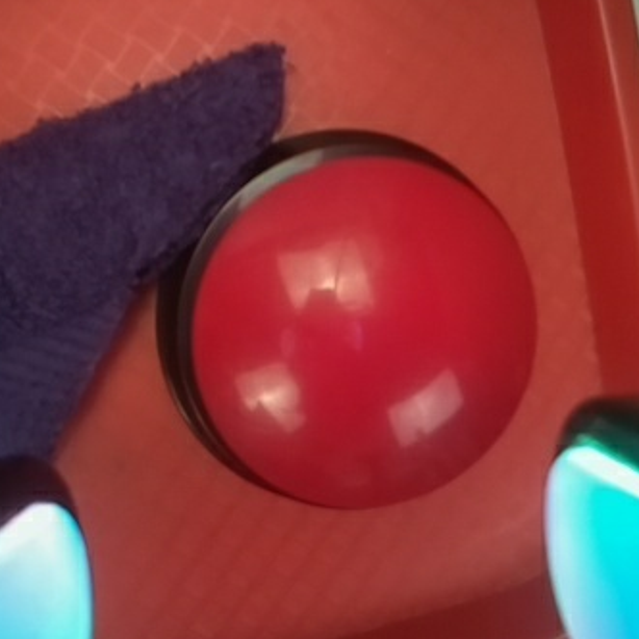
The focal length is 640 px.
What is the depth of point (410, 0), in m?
0.16
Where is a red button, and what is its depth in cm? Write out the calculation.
Pixel: (366, 347)
Edge pixels: (248, 479), (465, 175)
Size in pixels = √((465 − 248)² + (479 − 175)²) = 374 px
Real size ≈ 7.6 cm
Depth = focal length × real size ÷ size in pixels = 640 × 7.6 ÷ 374 = 13.0 cm
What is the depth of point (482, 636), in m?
0.16
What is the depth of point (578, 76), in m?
0.16
